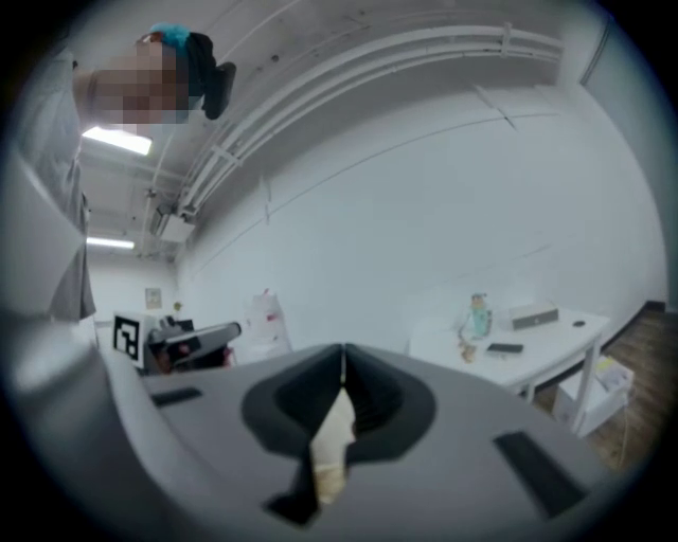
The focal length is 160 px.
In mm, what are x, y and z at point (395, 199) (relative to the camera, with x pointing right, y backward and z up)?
(388, -1070, 475)

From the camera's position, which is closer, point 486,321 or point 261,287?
point 486,321

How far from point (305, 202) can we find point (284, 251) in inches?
19.98

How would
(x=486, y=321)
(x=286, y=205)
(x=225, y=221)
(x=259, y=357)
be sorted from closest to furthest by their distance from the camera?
(x=486, y=321) → (x=259, y=357) → (x=286, y=205) → (x=225, y=221)

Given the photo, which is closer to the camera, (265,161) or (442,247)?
(442,247)

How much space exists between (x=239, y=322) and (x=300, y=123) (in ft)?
8.762

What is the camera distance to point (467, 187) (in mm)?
856

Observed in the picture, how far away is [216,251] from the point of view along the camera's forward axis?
212.1cm

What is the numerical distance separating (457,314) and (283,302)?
1445 mm

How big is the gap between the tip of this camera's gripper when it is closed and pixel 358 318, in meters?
1.108

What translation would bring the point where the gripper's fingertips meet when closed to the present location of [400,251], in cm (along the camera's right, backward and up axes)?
(41.0, -93.8, 14.7)

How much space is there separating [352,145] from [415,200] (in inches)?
31.78

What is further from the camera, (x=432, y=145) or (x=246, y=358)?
(x=246, y=358)

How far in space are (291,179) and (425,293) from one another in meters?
1.642

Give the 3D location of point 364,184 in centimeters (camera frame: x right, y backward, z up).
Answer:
(18.2, -117.4, 63.8)

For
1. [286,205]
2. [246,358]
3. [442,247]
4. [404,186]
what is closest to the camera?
[442,247]

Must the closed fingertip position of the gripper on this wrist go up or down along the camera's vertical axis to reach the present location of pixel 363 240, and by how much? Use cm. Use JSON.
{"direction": "up", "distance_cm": 23.4}

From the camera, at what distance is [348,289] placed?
119.7 cm

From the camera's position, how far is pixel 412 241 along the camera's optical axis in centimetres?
101.3

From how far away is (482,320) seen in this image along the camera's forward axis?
0.648 meters

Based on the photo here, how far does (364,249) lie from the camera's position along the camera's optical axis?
3.785 feet

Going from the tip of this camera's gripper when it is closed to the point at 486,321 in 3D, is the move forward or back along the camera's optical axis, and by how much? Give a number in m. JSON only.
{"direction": "forward", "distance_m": 0.525}

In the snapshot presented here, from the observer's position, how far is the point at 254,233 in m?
1.714

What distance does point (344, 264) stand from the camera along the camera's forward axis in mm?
1217

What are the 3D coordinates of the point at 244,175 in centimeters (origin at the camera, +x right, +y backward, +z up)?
(-144.6, -195.6, 133.6)

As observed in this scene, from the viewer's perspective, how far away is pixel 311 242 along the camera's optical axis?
1.355 metres

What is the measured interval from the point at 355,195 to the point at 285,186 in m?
0.854
